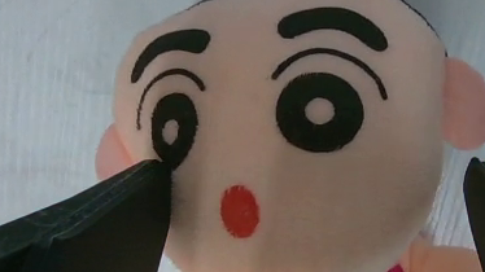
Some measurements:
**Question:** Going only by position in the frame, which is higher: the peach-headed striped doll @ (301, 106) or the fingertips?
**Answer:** the peach-headed striped doll @ (301, 106)

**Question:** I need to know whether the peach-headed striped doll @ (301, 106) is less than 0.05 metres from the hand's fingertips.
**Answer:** yes

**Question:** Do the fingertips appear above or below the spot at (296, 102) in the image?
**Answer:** below

